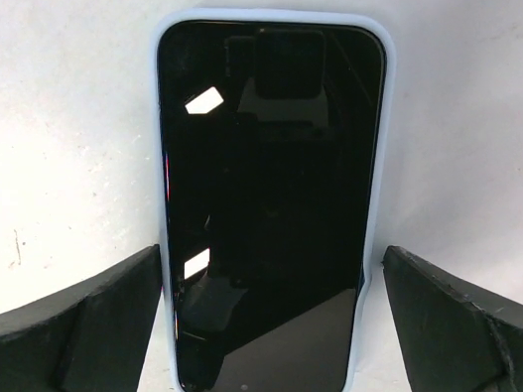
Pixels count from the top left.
**Question:** What depth does the camera see the phone at pixel 273,98 at? [centimeters] Tell me briefly.
**Answer:** The camera is 13.0 centimeters from the phone at pixel 273,98.

